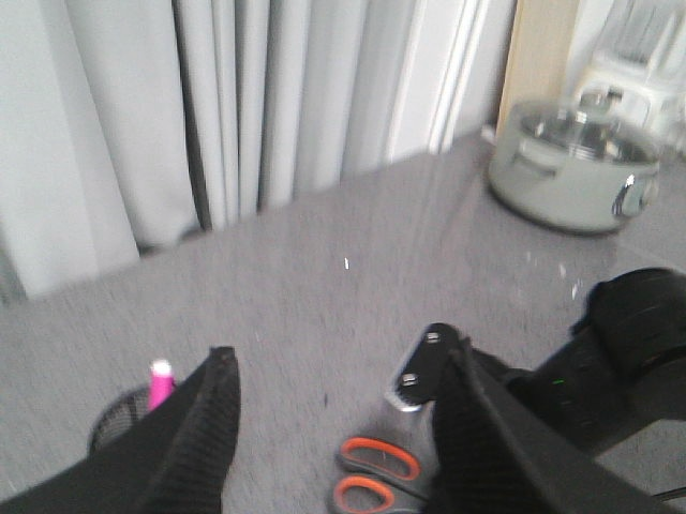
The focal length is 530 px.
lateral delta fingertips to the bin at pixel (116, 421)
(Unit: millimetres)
149 to the left
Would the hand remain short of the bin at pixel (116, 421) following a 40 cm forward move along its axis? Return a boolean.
False
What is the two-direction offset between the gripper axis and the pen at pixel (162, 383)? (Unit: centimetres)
12 to the left; 15 down
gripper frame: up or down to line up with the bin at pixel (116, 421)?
down
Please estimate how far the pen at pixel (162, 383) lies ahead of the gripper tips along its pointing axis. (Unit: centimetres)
21
